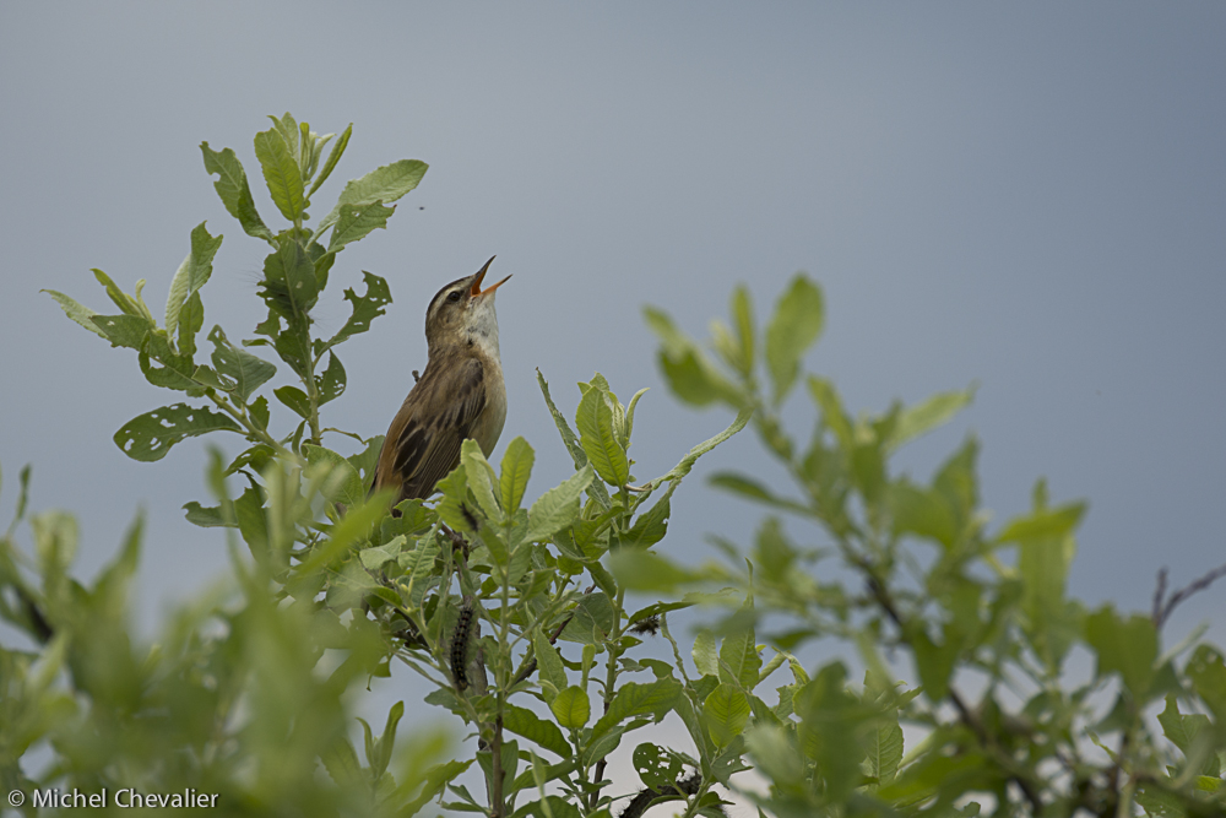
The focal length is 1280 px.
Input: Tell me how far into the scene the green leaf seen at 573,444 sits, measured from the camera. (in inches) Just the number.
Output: 18.2
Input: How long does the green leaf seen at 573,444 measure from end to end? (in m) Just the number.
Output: 0.057
